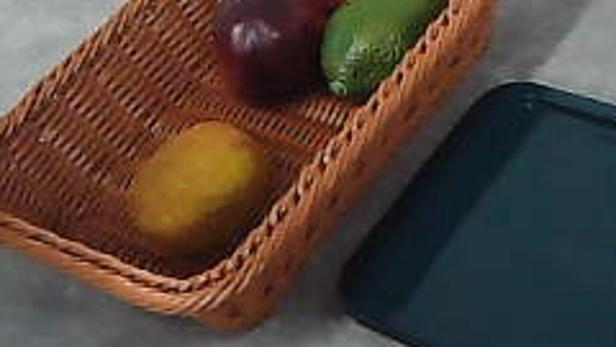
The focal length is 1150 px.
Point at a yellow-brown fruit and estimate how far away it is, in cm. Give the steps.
Pixel: (201, 186)
Edges: (148, 243), (254, 137)
Apparent size = sqrt((254 - 148)^2 + (243 - 137)^2) = 150 px
Physical size ≈ 7.1 cm
Distance = focal length * physical size / apparent size = 1150 * 7.1 / 150 = 54.4 cm
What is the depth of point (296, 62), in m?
0.60
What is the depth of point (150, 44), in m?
0.63
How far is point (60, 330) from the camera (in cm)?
56.2
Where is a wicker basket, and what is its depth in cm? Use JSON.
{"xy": [83, 150], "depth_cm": 61.1}
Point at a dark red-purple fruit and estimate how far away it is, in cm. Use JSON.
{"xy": [265, 39], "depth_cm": 59.1}
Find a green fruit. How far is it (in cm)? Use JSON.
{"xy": [381, 32], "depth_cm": 57.9}
